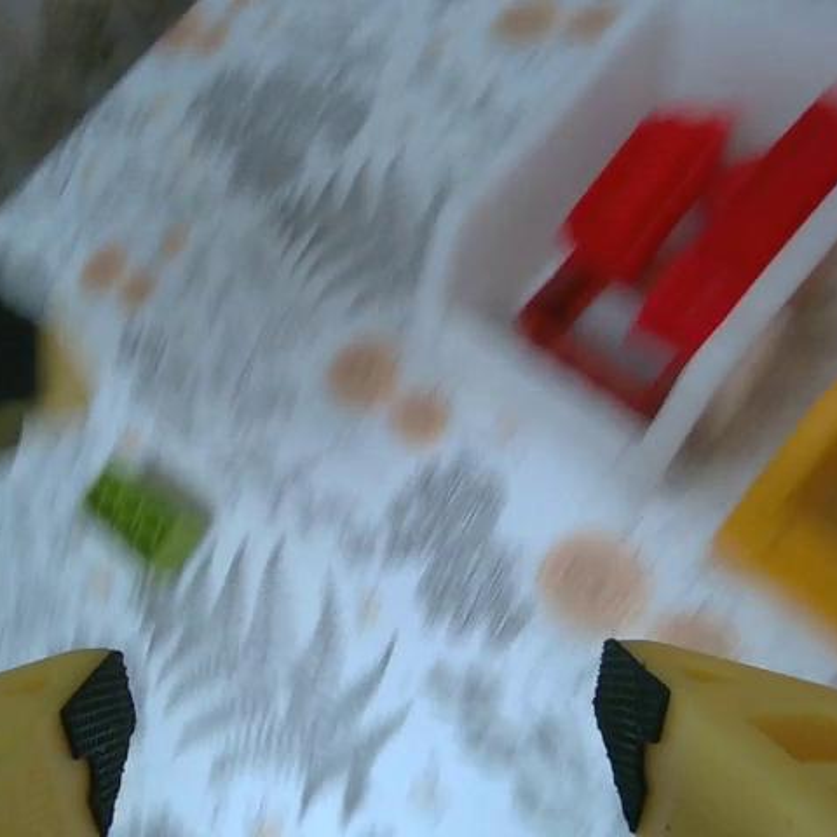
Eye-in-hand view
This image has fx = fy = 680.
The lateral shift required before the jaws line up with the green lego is 4.0 in to the left.
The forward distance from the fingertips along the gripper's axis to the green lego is 8.4 in.
